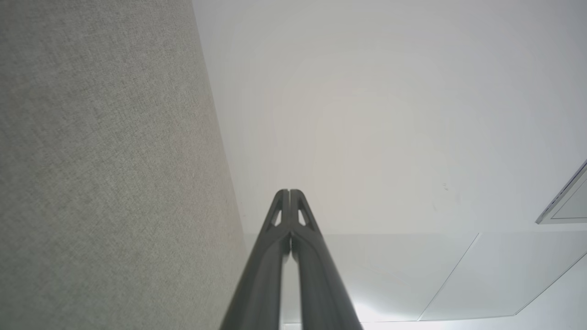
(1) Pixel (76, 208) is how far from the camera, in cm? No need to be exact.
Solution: ~13 centimeters
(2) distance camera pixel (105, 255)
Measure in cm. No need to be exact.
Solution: ~15 centimeters
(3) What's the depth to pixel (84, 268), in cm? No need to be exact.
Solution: ~13 centimeters
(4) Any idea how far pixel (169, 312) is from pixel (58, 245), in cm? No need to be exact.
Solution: ~14 centimeters
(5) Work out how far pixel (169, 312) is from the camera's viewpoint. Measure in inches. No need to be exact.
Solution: ~8 inches
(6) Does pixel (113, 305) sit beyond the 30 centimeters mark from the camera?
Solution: no
